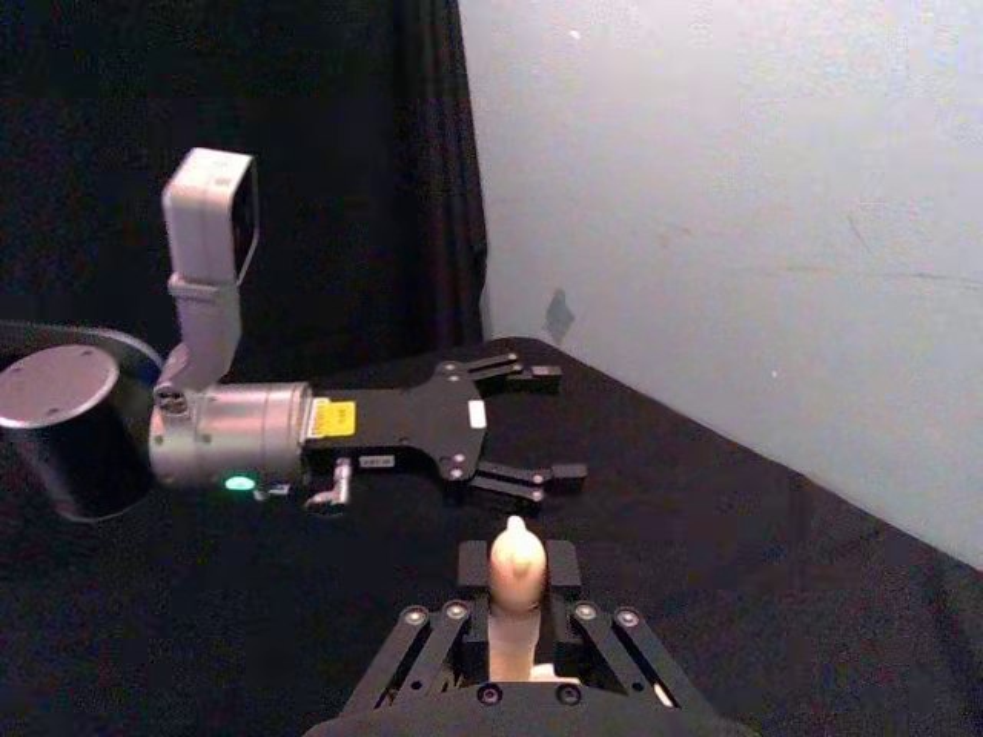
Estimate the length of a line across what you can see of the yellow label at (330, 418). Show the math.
Actual size ≈ 2.4 cm
Edges: (311, 418), (355, 418)
Apparent size = 355 − 311 = 44 px
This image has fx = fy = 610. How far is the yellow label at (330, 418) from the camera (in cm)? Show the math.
Depth = focal length × actual size ÷ apparent size = 610 × 2.4 ÷ 44 = 33.3 cm
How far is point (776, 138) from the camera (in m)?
0.450
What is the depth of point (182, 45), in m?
0.756
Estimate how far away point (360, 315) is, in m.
0.972
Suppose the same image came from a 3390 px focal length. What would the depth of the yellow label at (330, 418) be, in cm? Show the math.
Depth = focal length × actual size ÷ apparent size = 3390 × 2.4 ÷ 44 = 184.9 cm
